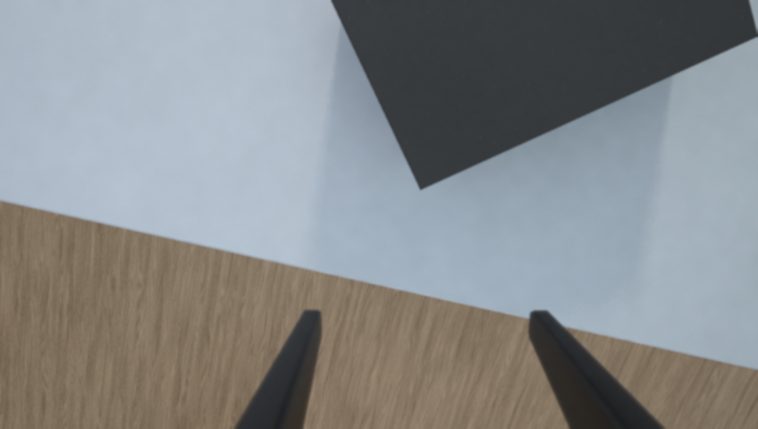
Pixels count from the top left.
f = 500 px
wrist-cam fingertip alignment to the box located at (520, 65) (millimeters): right: 43 and up: 62
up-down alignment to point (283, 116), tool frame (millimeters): up: 35
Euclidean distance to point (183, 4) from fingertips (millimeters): 211
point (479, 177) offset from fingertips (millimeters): right: 41, up: 3 and forward: 153
